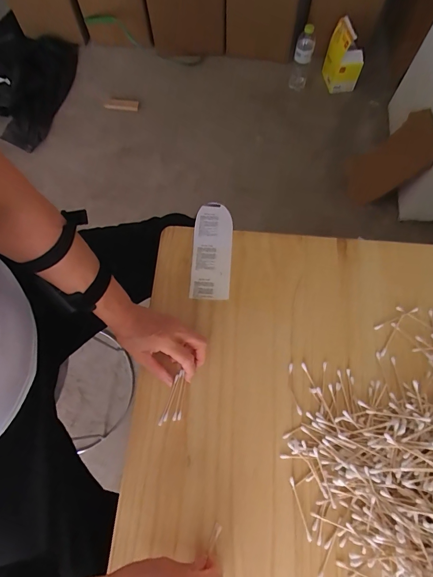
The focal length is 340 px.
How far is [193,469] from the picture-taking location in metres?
0.444

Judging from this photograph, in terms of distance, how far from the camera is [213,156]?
1.214 metres

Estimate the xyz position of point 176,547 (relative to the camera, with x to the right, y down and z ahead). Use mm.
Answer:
(-48, 316, 416)

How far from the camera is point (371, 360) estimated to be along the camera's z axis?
18.85 inches

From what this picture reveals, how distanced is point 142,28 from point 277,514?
159.0 centimetres

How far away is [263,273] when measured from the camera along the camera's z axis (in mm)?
542

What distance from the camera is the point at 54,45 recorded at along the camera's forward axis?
140.5 centimetres

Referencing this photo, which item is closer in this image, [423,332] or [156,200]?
[423,332]

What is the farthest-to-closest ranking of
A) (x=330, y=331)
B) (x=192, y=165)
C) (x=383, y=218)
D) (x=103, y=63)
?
(x=103, y=63), (x=192, y=165), (x=383, y=218), (x=330, y=331)

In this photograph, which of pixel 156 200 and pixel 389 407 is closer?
pixel 389 407

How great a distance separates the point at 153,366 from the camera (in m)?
0.463

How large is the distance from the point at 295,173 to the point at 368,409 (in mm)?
820

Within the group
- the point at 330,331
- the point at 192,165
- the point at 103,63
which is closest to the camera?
the point at 330,331

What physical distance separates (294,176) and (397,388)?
78.9 cm

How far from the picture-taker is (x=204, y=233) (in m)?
0.559

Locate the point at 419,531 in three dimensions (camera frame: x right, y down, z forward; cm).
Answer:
(22.3, 26.7, 37.6)

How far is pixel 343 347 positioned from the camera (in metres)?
0.484

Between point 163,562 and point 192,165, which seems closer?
point 163,562

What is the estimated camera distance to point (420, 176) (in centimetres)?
95.1

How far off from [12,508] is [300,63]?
136.4 cm

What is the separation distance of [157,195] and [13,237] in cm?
93.2

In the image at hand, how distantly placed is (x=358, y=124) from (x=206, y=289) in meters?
0.936

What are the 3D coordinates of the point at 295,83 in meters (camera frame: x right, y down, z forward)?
(0.279, -0.725, 1.207)
